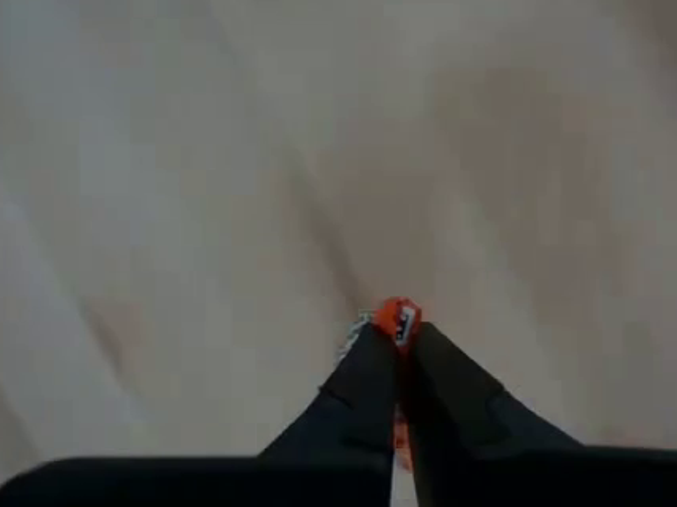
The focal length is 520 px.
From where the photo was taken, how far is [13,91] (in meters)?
0.171

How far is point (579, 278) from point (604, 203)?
0.086 feet

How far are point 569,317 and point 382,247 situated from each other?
0.069 metres

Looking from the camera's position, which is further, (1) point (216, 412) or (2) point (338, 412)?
(1) point (216, 412)

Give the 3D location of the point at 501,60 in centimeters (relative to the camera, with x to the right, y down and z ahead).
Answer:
(5.3, -6.2, 16.7)

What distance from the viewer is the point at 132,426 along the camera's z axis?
0.188m

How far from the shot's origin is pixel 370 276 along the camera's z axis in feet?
0.583

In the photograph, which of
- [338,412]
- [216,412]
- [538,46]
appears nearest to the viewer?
[338,412]

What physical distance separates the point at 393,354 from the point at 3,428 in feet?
0.568

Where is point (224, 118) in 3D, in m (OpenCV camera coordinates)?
(-0.038, -0.045, 0.171)

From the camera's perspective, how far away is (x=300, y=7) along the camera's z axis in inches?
6.52

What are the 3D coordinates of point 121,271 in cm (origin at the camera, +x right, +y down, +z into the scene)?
(-7.5, 0.6, 17.9)

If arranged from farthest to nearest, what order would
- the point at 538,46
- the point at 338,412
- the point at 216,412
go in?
the point at 216,412, the point at 538,46, the point at 338,412

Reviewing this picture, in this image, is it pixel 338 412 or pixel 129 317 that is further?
pixel 129 317

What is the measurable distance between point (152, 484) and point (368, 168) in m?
0.145

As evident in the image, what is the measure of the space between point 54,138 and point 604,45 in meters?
0.183

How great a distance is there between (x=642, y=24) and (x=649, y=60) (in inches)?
0.46

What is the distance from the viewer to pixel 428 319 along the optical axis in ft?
0.589

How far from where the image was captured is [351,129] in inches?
6.73

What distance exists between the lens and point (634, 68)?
6.55 inches

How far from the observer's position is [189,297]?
18.0 centimetres

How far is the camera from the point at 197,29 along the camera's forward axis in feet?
0.548
